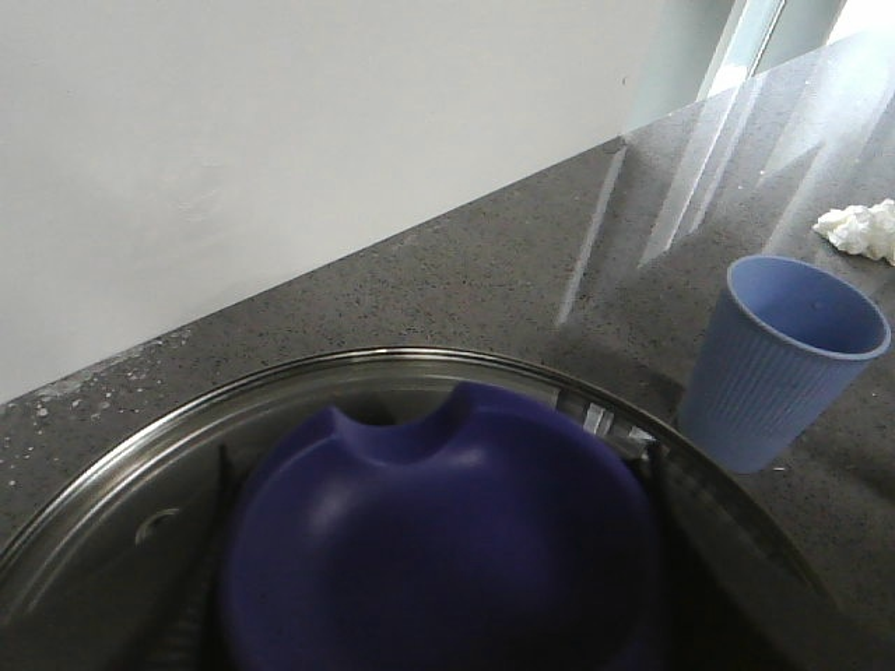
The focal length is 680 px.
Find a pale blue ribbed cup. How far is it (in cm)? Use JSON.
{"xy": [781, 376], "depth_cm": 35.0}
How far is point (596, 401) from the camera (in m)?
0.190
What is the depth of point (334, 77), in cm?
40.7
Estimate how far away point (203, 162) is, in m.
0.370
